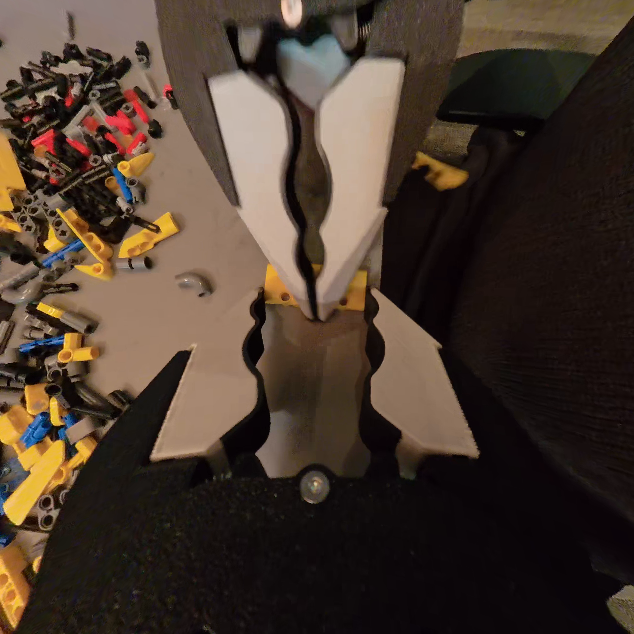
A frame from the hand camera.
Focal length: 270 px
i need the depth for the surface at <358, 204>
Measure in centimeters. 10.1 cm
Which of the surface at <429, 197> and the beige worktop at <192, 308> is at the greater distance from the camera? the surface at <429, 197>
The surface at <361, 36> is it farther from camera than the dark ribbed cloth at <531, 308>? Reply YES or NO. NO
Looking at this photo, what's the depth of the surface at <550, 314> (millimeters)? 147 mm
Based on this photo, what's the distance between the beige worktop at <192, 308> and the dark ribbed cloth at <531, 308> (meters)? 0.199 m
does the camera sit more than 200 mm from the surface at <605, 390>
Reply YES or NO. NO
